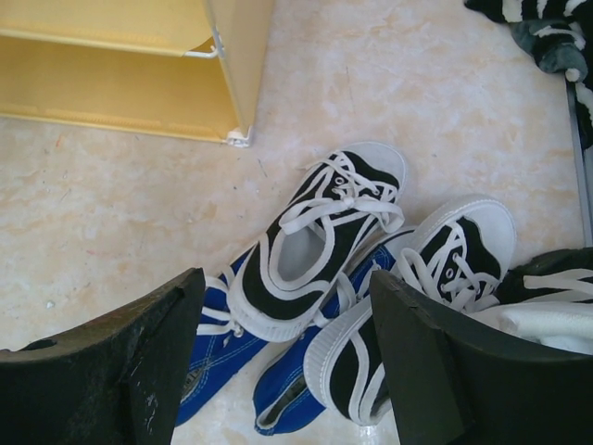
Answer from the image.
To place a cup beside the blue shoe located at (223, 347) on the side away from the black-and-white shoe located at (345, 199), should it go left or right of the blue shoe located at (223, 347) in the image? Left.
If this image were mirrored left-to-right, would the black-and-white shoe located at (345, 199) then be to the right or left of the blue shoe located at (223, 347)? Left.
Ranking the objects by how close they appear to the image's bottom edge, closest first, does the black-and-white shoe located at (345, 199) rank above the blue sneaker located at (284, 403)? No.
